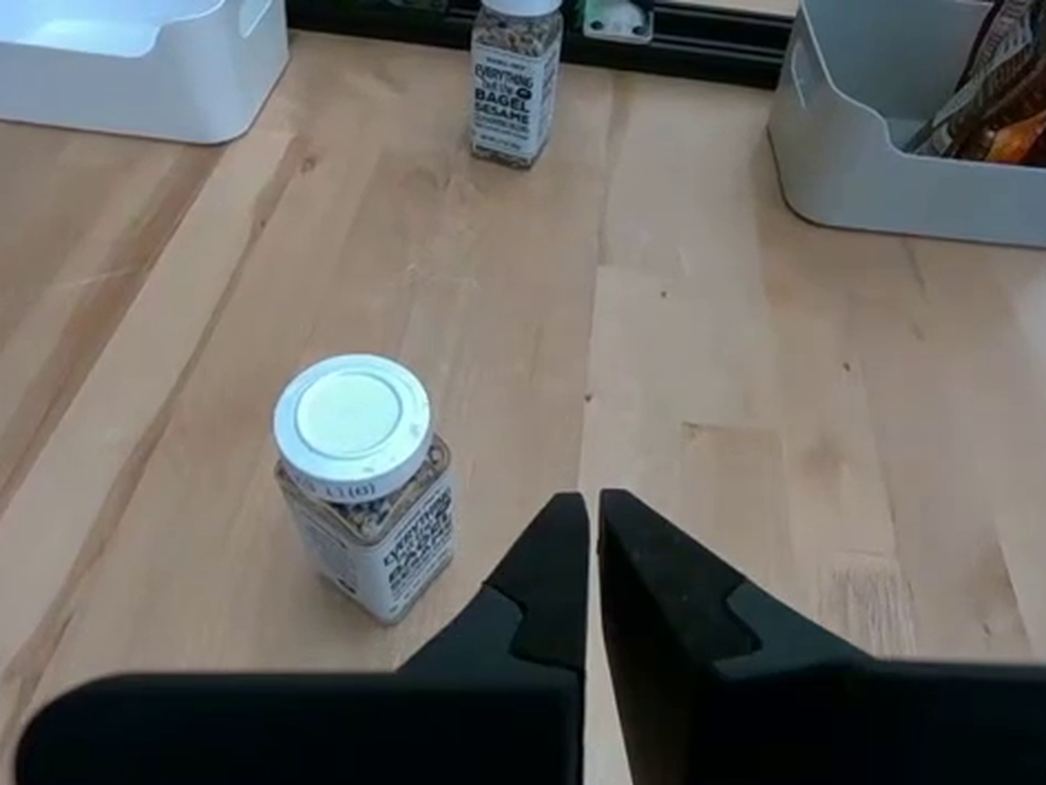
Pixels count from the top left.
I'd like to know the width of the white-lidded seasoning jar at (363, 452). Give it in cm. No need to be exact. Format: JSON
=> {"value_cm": 5}
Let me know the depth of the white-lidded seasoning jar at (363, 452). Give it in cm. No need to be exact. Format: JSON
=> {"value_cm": 20}
